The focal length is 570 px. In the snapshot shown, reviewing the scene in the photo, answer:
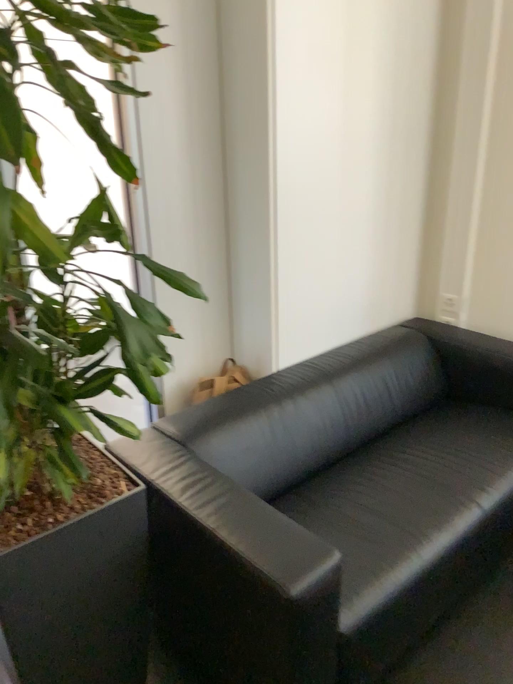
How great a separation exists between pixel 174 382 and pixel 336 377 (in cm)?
67

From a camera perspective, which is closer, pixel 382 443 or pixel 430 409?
pixel 382 443

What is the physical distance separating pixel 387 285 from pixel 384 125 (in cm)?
76

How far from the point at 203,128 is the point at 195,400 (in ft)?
3.36

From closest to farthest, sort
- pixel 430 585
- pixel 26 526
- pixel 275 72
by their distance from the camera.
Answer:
pixel 26 526 < pixel 430 585 < pixel 275 72

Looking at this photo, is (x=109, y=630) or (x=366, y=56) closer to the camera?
(x=109, y=630)

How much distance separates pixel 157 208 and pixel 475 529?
5.23ft

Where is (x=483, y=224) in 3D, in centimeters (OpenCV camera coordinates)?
(102, -49, 253)

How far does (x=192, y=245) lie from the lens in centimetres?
224

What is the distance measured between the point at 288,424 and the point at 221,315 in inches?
23.2

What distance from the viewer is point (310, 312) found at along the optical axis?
8.05ft

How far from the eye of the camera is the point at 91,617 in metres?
1.46

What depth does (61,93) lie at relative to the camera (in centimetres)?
125

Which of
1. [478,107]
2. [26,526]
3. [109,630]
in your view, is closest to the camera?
[26,526]

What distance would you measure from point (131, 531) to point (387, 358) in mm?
1423

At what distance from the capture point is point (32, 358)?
118cm

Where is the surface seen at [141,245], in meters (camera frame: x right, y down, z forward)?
(-0.41, -0.32, 2.04)

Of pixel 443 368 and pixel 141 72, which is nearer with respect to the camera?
pixel 141 72

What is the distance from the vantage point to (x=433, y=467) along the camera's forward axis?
202 cm

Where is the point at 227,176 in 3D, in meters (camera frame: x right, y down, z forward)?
(-0.11, -0.62, 2.21)

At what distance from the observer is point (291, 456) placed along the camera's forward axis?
207 cm

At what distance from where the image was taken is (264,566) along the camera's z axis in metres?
1.29

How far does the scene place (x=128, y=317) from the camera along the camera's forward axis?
1229 mm
